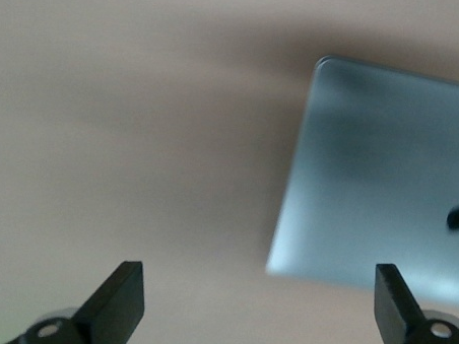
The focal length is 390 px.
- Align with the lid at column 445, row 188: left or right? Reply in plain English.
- Measured against the claw, the lid at column 445, row 188 lies right.
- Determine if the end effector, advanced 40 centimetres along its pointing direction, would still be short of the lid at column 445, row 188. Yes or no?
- no
